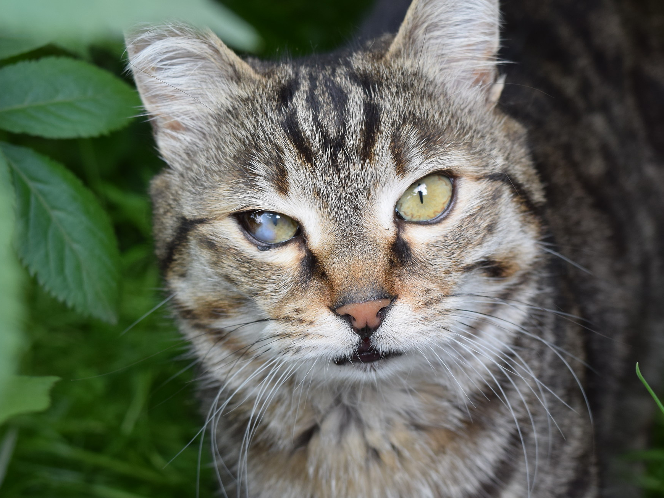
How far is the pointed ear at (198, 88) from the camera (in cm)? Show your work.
Opposite edges: (249, 64), (163, 159)
Actual size: about 4.0 cm
Size in the image = sqrt((249 - 163)^2 + (159 - 64)^2) = 128 px
Focal length: about 1450 px
Depth = focal length * actual size / size in the image = 1450 * 4.0 / 128 = 45.3 cm
